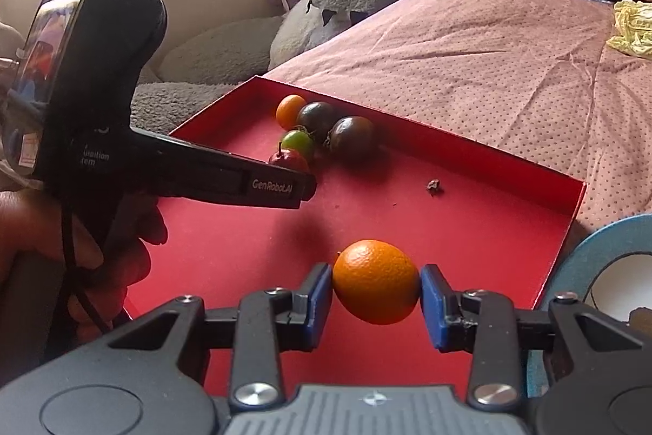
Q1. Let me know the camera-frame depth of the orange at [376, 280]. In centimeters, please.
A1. 12.8 cm.

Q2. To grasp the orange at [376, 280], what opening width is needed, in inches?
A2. 1.2 in.

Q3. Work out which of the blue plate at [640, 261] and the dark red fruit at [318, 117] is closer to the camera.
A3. The blue plate.

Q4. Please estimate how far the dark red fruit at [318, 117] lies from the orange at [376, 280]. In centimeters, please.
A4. 22.5 cm.

